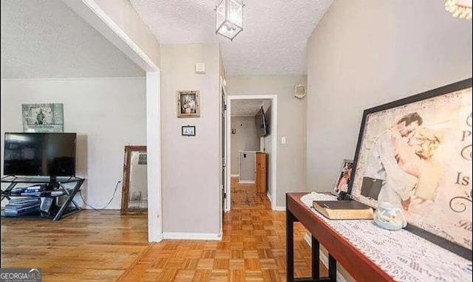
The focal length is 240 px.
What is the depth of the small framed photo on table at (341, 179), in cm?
160.1
